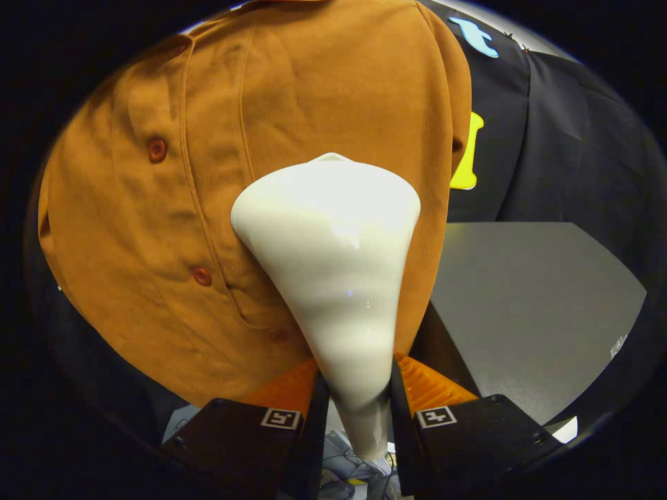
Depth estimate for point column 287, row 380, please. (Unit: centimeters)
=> approximately 9.9 centimeters
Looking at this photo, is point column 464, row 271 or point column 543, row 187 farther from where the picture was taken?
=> point column 543, row 187
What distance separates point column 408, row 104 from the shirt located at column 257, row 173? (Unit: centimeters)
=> approximately 9.9 centimeters
